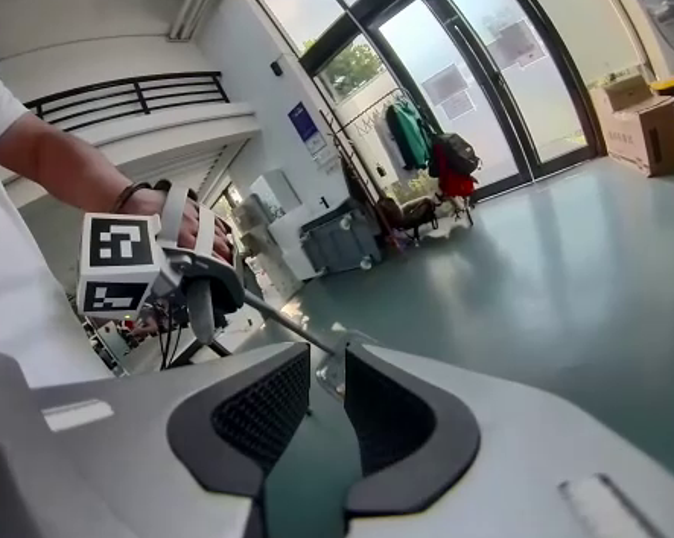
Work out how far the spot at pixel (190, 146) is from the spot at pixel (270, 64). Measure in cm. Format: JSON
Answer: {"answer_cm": 144}
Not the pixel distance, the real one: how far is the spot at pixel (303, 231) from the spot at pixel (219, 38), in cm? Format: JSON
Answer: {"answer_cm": 321}
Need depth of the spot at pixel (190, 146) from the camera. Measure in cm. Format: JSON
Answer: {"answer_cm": 216}
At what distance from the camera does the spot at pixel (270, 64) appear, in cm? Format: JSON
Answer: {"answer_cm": 214}
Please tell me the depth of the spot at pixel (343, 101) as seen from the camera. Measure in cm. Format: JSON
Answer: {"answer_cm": 230}
